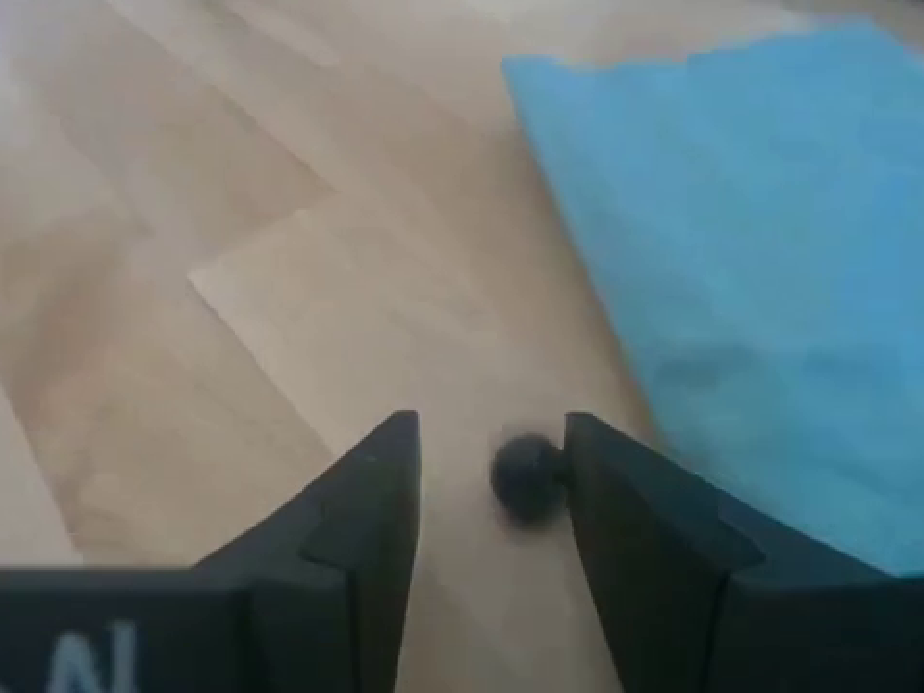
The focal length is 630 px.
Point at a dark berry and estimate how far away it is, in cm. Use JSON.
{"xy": [526, 474], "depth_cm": 11.0}
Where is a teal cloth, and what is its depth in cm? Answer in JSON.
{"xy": [826, 270], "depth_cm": 12.5}
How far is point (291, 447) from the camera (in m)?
0.124
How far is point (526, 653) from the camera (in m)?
0.098
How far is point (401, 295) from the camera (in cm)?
14.6
